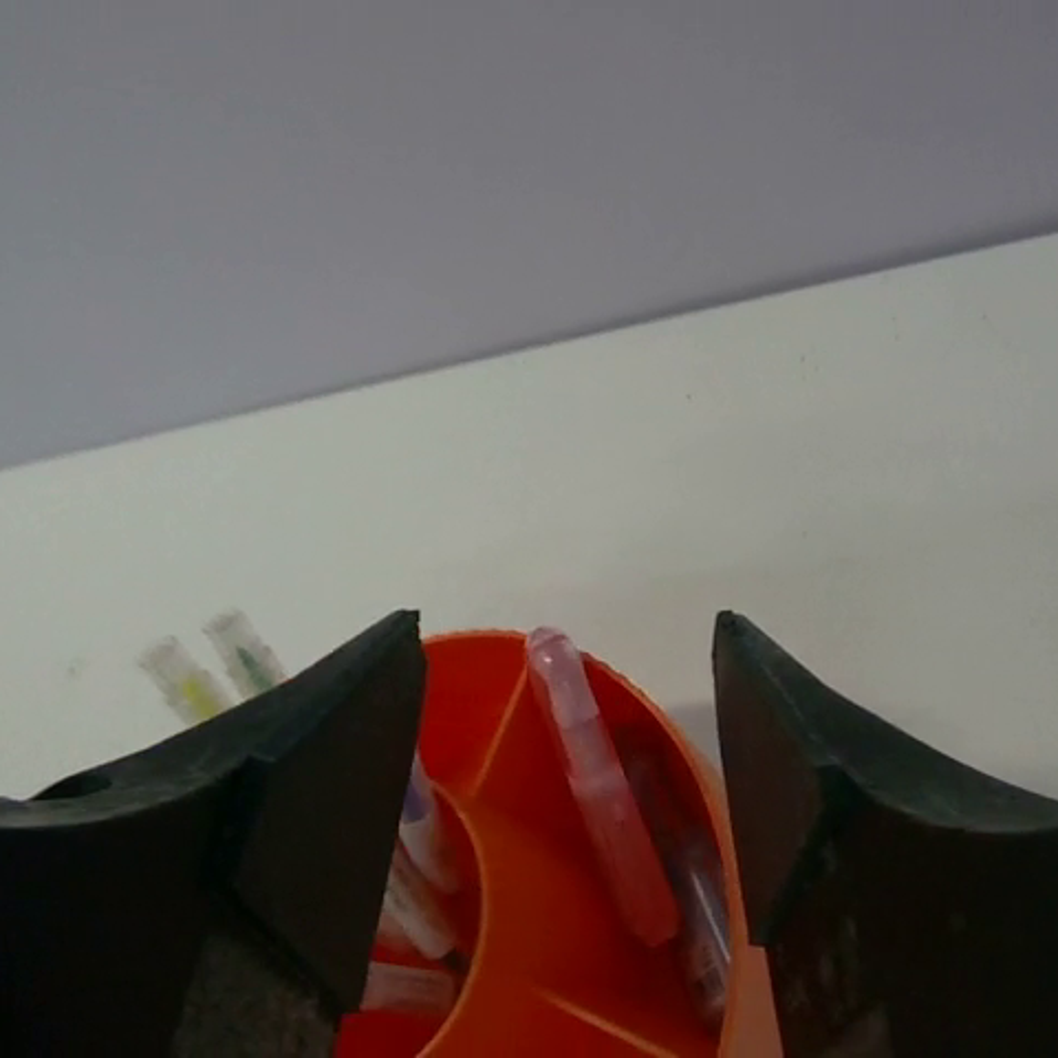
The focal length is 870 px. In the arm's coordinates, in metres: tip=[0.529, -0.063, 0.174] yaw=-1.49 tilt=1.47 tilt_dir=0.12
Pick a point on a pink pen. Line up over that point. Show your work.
Pink pen: at (602, 792)
Where the gripper would land: (668, 745)
Offset right in the picture ≈ -0.018 m
Offset up in the picture ≈ -0.008 m
Picture right, in the arm's axes = (cos(yaw), sin(yaw)) = (cos(-1.49), sin(-1.49)) = (0.081, -0.997)
Picture up, in the arm's axes = (-sin(yaw), cos(yaw)) = (0.997, 0.081)
Move = offset right × picture right + offset up × picture up = -0.018 × (0.081, -0.997) + (-0.008) × (0.997, 0.081) = (-0.009, 0.017) m
New position = tip + move = (0.529, -0.063) + (-0.009, 0.017) = (0.520, -0.046) m
Distance to move = √((-0.009)² + 0.017²) = 0.019 m
Lined up to begin with (within 0.02 m)? 0.019 < 0.02, so yes
